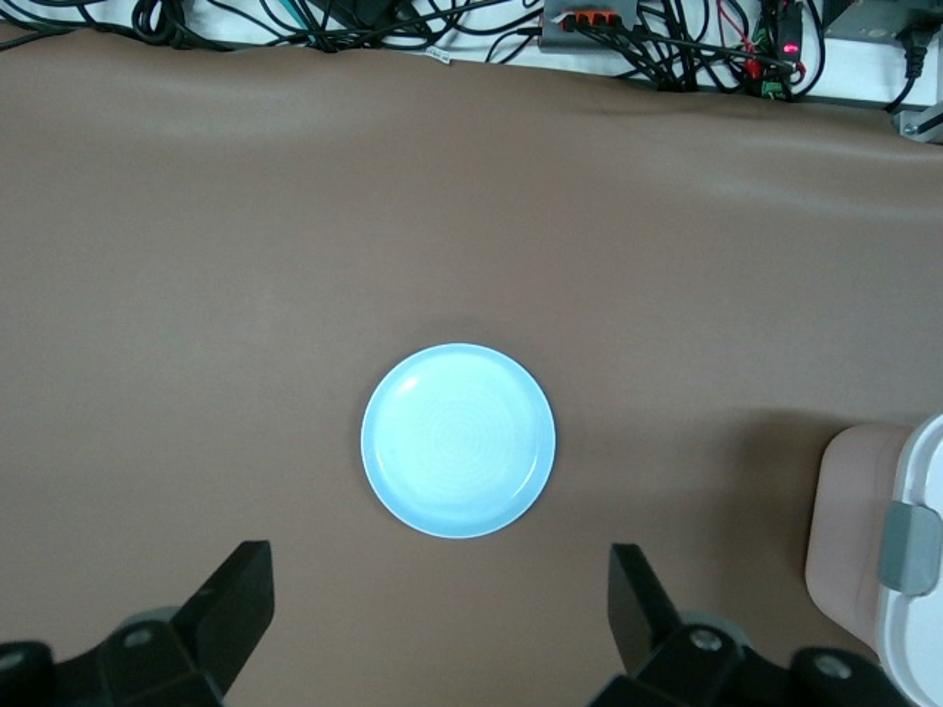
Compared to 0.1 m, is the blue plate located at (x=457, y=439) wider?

Yes.

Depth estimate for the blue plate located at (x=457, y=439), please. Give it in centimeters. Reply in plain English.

The z-distance from the camera to the blue plate located at (x=457, y=439) is 56.0 cm.

